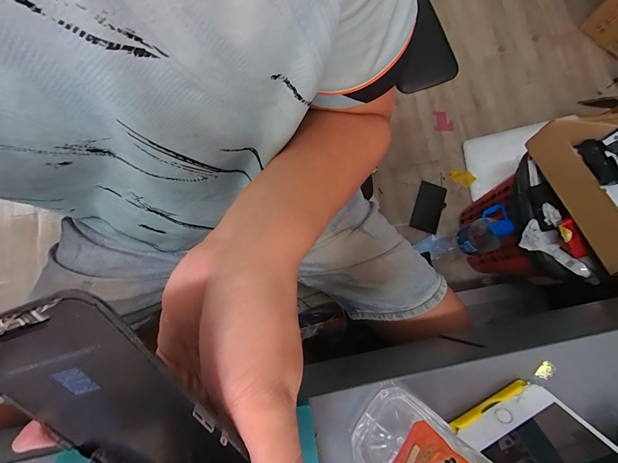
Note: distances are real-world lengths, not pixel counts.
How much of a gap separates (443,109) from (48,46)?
117.0 cm

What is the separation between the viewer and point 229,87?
0.20 m

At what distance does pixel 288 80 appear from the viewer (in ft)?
0.71

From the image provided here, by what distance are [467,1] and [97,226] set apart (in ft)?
5.24

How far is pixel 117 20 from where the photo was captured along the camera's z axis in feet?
0.51

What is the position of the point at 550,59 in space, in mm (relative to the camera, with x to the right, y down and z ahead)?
(897, -640, 1148)

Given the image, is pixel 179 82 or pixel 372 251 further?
pixel 372 251

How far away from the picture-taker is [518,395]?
22.4 centimetres

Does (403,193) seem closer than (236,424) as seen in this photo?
No

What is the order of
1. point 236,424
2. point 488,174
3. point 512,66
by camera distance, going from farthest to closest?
point 512,66 → point 488,174 → point 236,424

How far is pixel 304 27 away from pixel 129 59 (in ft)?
0.33

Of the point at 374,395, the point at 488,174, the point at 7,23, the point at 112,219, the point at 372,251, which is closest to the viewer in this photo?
the point at 7,23

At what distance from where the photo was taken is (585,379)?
0.24 meters

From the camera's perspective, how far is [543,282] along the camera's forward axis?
90.4cm

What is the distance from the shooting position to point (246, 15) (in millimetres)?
167

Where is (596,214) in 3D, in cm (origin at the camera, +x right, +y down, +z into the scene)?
(49.5, -2.9, 53.2)

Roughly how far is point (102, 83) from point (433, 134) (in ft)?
3.61

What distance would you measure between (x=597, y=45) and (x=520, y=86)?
358 mm

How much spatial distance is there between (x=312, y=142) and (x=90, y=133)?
0.16m

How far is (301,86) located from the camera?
8.52 inches

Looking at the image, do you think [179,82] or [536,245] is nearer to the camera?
[179,82]

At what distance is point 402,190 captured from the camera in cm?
105.5

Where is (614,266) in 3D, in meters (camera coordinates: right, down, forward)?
(0.508, 0.058, 0.514)
